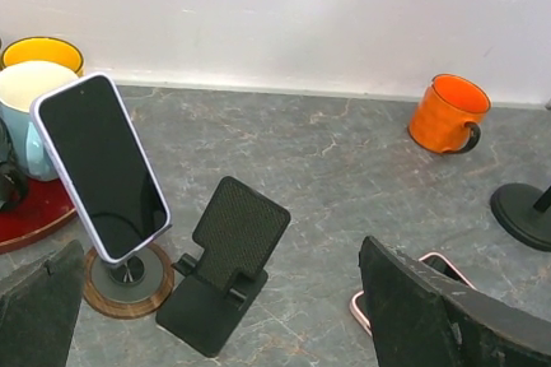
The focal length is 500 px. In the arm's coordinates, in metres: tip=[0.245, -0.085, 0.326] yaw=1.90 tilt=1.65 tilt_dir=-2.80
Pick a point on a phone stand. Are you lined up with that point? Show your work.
Phone stand: pixel (239, 230)
Spot straight below the gripper: below the image
Offset right in the image ≈ 0.052 m
Offset up in the image ≈ 0.181 m
Image right, in the arm's axes = (cos(yaw), sin(yaw)) = (cos(1.90), sin(1.90)) = (-0.323, 0.946)
Image up, in the arm's axes = (-sin(yaw), cos(yaw)) = (-0.946, -0.323)
Move = offset right × image right + offset up × image up = 0.052 × (-0.323, 0.946) + 0.181 × (-0.946, -0.323) = (-0.188, -0.009) m
Target = tip + move = (0.245, -0.085) + (-0.188, -0.009) = (0.057, -0.094) m
Length of the move = √((-0.188)² + (-0.009)²) = 0.188 m
Lined up (within 0.02 m)? 0.188 ≥ 0.02, so no
